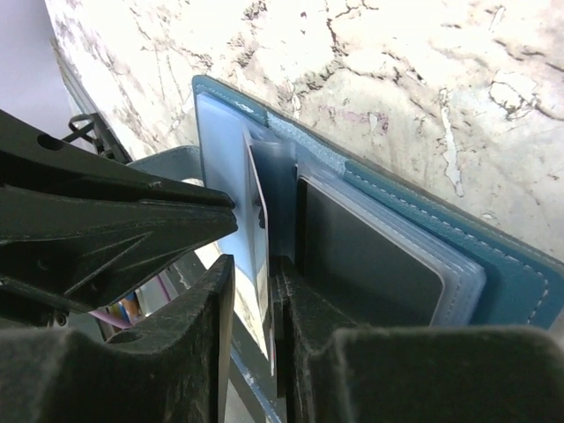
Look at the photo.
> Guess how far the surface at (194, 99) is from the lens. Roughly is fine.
~18 centimeters.
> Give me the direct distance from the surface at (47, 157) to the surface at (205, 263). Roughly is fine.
~16 centimeters.
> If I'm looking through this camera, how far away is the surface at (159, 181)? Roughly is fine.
~16 centimeters.
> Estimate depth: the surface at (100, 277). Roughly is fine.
~17 centimeters.
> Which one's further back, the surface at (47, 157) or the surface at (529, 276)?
The surface at (47, 157).
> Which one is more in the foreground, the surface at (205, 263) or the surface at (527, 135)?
The surface at (527, 135).
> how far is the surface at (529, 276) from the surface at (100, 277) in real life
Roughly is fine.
~16 centimeters.
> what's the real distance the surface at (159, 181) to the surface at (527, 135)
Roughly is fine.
~13 centimeters.
